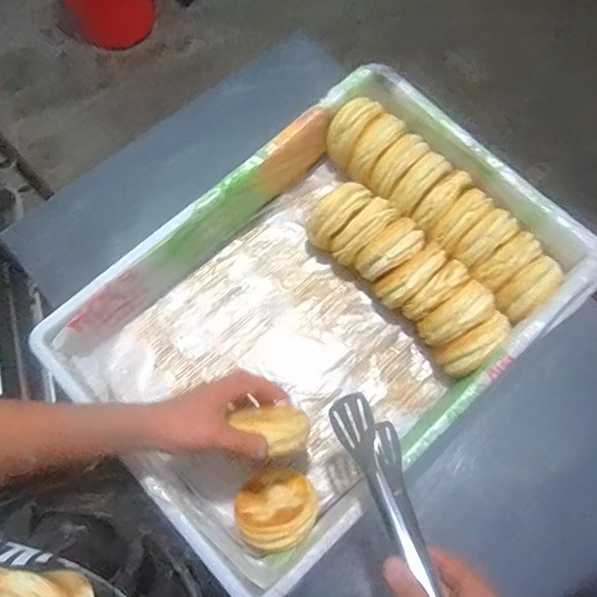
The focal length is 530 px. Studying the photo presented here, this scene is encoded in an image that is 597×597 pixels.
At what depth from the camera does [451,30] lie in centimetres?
196.1

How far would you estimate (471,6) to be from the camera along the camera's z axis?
200.3cm

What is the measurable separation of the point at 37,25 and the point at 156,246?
1.813 m

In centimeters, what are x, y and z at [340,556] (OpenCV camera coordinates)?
(5.3, 32.8, 65.8)

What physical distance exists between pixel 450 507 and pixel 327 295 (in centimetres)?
33.1

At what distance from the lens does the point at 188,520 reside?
1.821 ft

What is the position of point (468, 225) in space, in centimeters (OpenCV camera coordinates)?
(22.1, -9.5, 68.8)

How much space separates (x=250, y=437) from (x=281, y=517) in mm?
120

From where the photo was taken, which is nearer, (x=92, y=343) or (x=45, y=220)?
(x=92, y=343)

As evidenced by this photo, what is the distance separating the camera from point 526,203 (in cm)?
68.6

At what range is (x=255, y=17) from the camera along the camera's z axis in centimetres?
194.7

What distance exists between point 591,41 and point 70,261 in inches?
78.64

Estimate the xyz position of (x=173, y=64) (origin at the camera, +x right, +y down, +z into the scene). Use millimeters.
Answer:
(-445, -833, 1916)

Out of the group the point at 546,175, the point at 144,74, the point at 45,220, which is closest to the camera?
the point at 45,220

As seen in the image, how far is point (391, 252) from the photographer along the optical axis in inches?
26.59

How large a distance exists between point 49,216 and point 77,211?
0.137 ft

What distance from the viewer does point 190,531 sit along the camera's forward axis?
541 millimetres

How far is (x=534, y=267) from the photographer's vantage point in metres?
0.662

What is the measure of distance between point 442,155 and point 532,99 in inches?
55.81

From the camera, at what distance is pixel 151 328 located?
29.22 inches

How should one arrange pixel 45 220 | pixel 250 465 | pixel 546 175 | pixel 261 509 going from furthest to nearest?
pixel 546 175, pixel 45 220, pixel 250 465, pixel 261 509

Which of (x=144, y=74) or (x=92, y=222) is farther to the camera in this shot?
(x=144, y=74)
